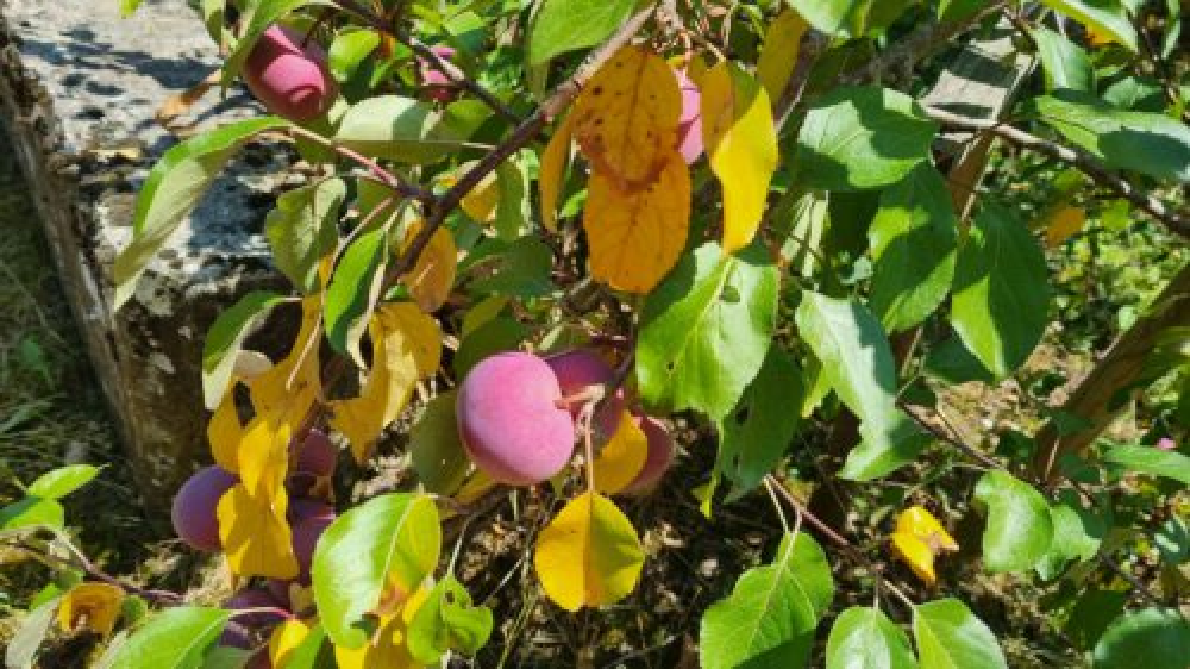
The physical width of the orange leaf seen at (629, 117) comes out to three centimetres.
The breadth of the plum seen at (515, 420) is about four centimetres.
The length of the green leaf seen at (179, 194) is about eight centimetres.
The longest visible dimension of the sunlit leaf seen at (738, 148) is five centimetres.
